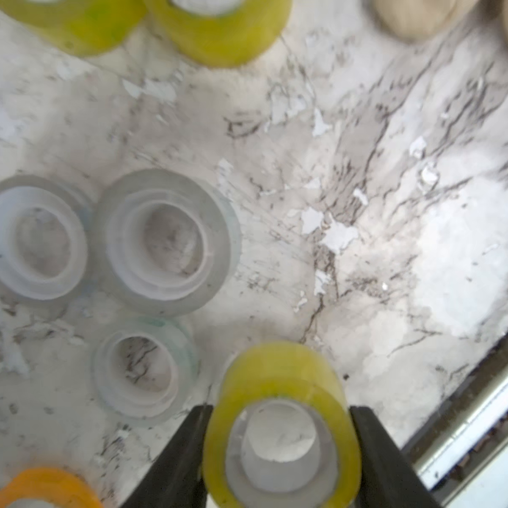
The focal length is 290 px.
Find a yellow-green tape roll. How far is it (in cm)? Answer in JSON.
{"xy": [280, 376], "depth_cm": 7.2}
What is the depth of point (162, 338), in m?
0.10
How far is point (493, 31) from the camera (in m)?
0.09
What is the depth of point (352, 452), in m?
0.07
